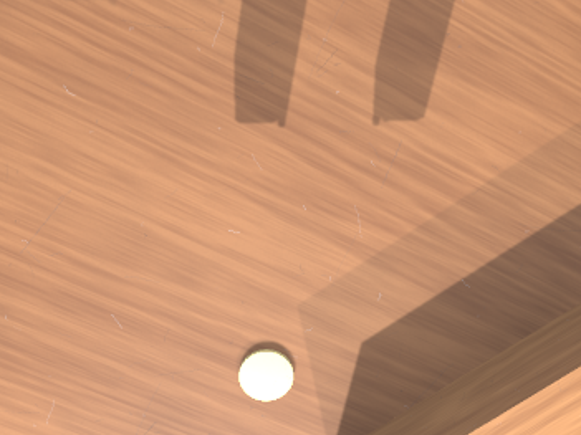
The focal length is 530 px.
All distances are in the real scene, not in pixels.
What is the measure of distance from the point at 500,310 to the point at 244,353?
9.7 cm

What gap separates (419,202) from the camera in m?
0.185

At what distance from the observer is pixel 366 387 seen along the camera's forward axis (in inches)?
7.89

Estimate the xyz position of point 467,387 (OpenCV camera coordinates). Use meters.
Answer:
(0.065, 0.063, 0.191)

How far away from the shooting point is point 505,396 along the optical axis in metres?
0.176

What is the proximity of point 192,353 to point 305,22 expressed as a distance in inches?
4.82

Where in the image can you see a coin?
(265,374)

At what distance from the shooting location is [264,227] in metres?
0.188

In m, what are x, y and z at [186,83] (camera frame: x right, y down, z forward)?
(-0.034, -0.044, 0.178)

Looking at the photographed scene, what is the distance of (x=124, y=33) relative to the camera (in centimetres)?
17.5

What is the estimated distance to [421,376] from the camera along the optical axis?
0.199 meters

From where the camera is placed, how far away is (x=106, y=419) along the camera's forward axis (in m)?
0.203

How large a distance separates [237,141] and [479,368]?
4.83 inches

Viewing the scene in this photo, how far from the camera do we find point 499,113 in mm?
179
